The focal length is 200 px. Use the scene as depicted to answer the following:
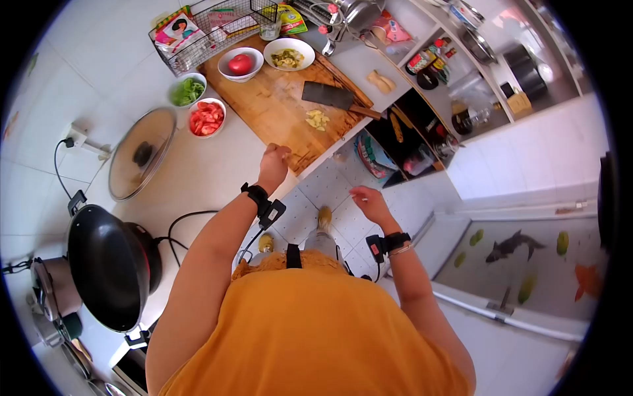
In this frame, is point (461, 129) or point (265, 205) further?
point (461, 129)

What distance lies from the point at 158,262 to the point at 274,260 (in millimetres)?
405

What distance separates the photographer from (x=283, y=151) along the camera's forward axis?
48.9cm

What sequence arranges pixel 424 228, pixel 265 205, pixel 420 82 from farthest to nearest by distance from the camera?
pixel 424 228, pixel 420 82, pixel 265 205

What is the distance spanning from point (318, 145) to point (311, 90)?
0.21m

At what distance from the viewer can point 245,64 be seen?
0.52 metres

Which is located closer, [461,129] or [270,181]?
[270,181]

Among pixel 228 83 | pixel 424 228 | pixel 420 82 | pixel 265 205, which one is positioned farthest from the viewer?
pixel 424 228

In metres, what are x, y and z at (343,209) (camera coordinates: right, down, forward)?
(0.262, 0.041, 1.364)

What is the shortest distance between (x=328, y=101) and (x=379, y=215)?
41.9 cm

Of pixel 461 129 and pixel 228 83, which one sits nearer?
pixel 228 83

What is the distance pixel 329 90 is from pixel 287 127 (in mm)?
222

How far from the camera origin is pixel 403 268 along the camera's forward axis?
1.253 ft

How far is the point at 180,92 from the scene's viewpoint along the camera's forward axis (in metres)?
0.49

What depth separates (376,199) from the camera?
44.8 cm

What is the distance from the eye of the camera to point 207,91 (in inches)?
21.44

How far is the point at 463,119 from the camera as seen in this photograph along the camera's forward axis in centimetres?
66.6

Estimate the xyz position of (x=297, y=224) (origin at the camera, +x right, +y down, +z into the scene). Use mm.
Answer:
(-48, 140, 1318)

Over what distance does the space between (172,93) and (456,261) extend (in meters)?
1.56

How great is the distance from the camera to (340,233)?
136.0 cm

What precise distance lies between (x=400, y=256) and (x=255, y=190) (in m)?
0.35

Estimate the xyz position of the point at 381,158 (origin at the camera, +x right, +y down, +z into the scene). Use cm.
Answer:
(46.1, -27.1, 114.0)

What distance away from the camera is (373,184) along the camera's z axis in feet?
4.71
